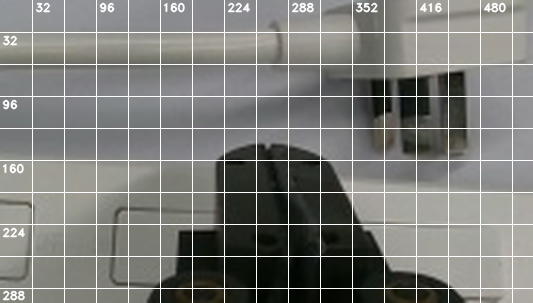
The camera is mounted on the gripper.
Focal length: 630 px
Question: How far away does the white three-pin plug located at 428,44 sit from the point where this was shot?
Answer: 5.0 inches.

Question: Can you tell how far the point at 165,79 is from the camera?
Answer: 5.8 inches.

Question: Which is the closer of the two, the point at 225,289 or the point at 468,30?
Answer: The point at 225,289.

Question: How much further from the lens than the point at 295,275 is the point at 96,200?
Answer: 1.1 inches.

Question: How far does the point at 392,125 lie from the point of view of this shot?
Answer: 6.0 inches.

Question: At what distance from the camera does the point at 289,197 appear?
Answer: 3.5 inches.

